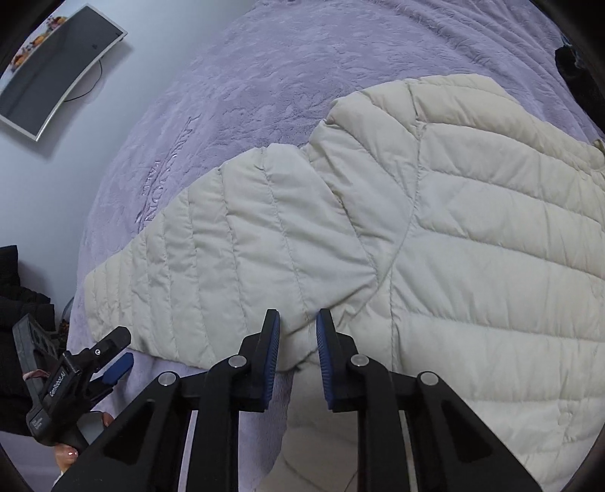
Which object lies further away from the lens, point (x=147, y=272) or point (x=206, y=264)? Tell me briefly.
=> The farther one is point (x=147, y=272).
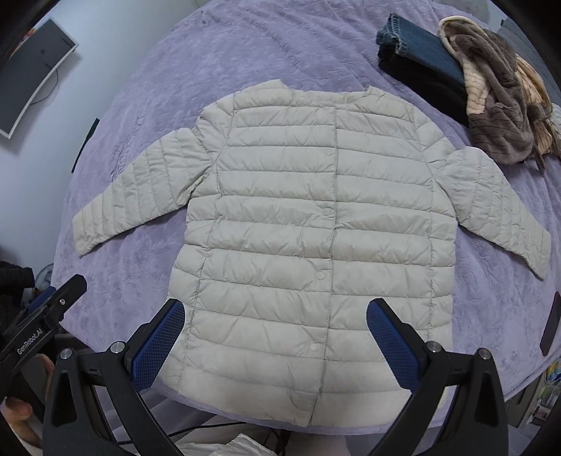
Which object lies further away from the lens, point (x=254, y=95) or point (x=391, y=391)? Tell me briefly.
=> The farther one is point (x=254, y=95).
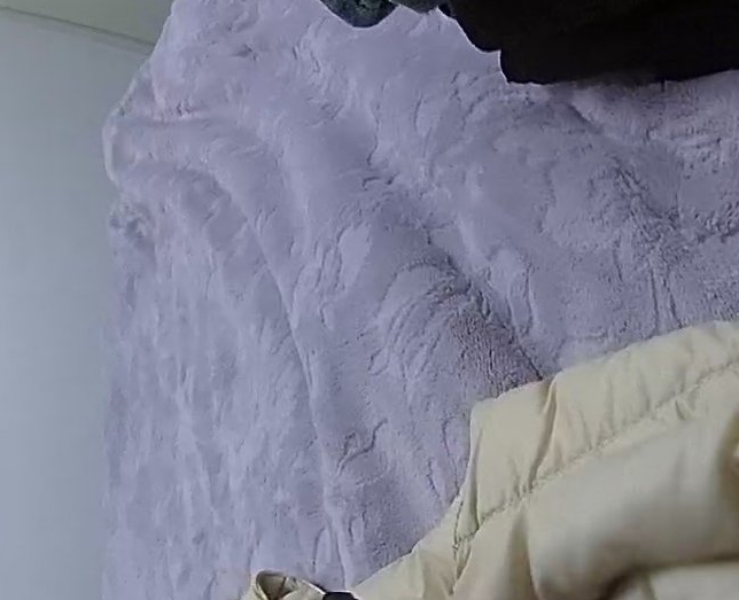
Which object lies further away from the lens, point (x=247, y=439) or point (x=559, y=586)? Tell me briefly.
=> The farther one is point (x=247, y=439).
